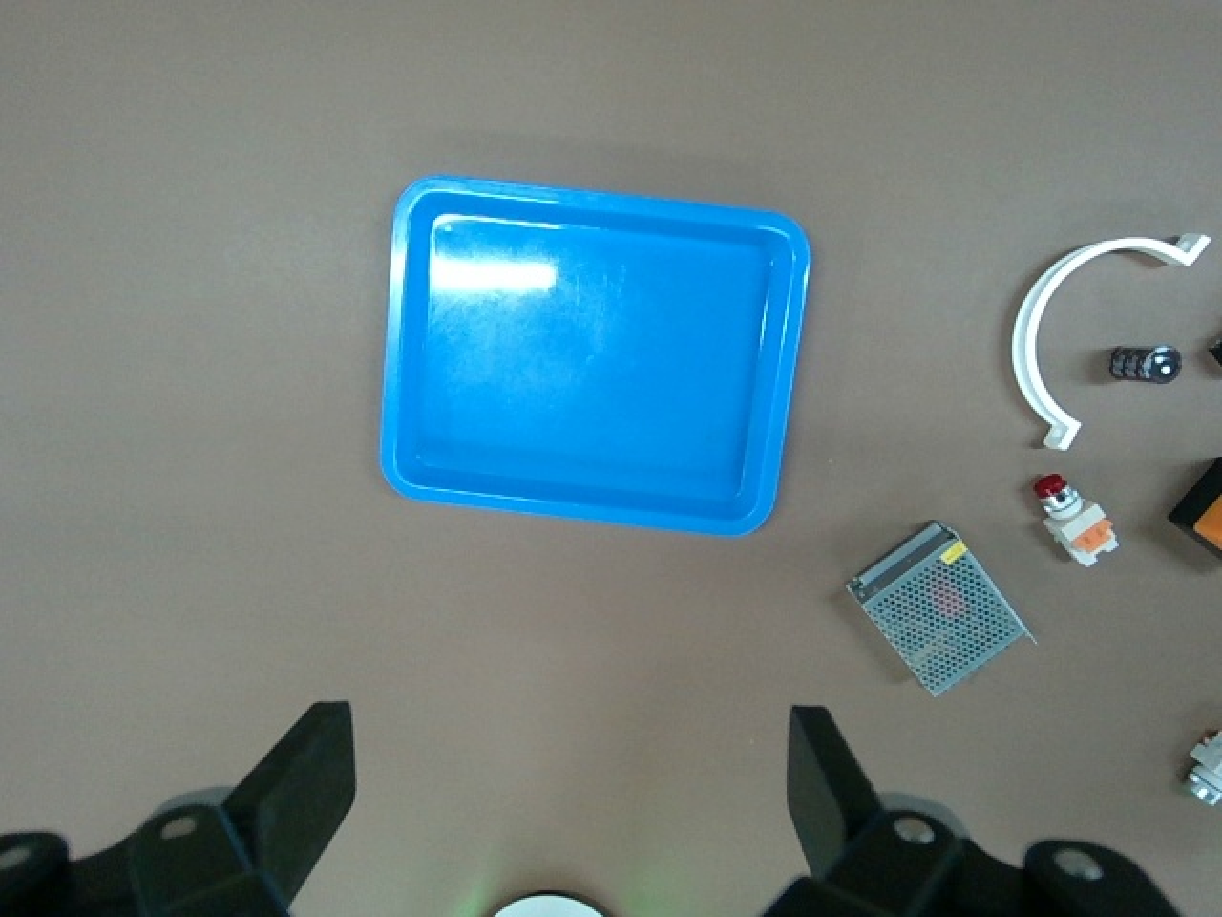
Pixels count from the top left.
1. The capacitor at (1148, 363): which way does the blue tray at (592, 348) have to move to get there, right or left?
right
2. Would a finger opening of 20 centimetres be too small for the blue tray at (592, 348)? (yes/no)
yes
